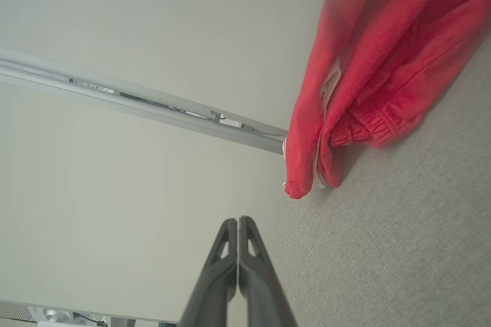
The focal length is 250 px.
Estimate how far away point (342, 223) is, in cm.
23.2
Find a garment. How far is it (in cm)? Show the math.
Location: (368, 92)
Edges: (314, 40), (424, 115)
Span in pixels = √((424 - 314)² + (115 - 40)²) = 133 px
Actual span ≈ 9.3 cm
Distance from the camera = focal length · actual span / span in pixels = 250 · 9.3 / 133 = 17.5 cm
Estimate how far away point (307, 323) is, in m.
0.251
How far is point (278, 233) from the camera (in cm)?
36.9
